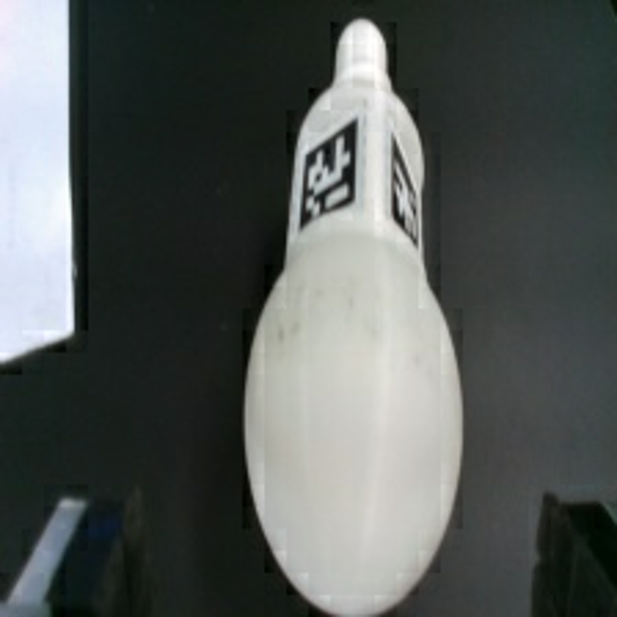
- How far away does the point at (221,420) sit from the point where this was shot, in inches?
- 6.1 inches
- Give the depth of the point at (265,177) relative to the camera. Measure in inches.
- 7.0 inches
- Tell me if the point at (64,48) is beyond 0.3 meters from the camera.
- no
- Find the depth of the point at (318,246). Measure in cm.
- 11.5 centimeters
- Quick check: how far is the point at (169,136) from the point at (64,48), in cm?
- 5.6 centimeters
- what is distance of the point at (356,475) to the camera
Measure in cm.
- 9.7 centimeters
